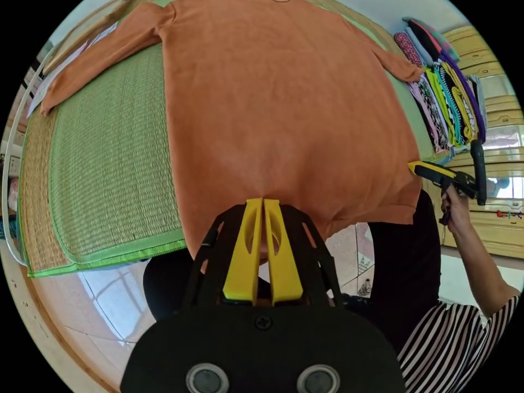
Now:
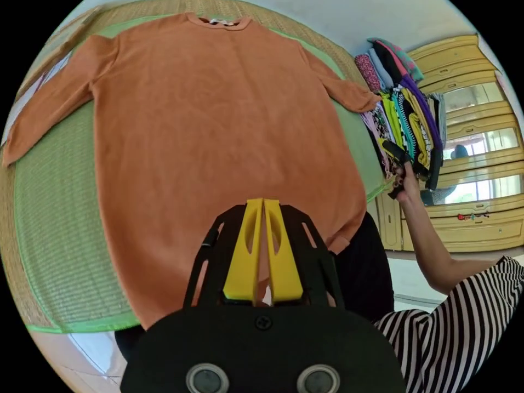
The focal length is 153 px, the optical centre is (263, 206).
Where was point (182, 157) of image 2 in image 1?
[255, 81]
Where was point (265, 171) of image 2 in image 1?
[332, 105]
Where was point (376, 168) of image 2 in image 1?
[426, 139]
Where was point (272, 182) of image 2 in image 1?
[339, 116]
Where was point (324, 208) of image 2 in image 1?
[387, 154]
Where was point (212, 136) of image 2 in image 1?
[281, 70]
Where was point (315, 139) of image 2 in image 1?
[371, 92]
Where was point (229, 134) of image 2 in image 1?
[296, 71]
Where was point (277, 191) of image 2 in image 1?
[345, 124]
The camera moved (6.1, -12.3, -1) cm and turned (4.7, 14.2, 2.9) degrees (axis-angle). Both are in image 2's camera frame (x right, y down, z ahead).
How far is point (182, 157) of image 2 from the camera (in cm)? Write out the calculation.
Match in image 1: (255, 81)
Lens distortion: too large to triangulate
Depth by eye ~ 25.0 cm
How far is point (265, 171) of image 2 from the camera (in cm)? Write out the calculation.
Match in image 1: (332, 105)
Lens distortion: too large to triangulate
Depth by eye ~ 32.3 cm
